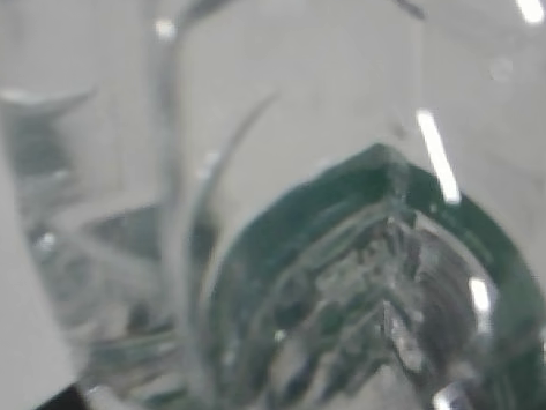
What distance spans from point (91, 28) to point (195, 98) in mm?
71

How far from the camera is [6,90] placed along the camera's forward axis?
31.7 cm

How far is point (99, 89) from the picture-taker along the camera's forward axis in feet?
1.015

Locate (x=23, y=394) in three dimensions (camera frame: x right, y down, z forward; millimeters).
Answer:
(-162, 124, 390)

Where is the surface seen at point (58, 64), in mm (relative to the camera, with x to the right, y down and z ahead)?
(-115, -76, 313)

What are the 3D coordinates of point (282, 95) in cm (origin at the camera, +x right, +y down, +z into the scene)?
(0.5, -5.7, 29.3)

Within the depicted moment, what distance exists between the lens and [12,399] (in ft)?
1.256

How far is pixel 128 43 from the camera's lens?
0.308 meters

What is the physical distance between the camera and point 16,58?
31.5 cm

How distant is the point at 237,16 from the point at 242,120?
0.186 feet

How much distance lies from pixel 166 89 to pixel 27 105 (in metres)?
0.078

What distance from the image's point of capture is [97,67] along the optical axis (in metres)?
0.310

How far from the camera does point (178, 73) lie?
0.301 metres

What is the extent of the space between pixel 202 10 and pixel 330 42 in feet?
0.231

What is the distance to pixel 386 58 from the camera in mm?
291

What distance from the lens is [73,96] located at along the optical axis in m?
0.312
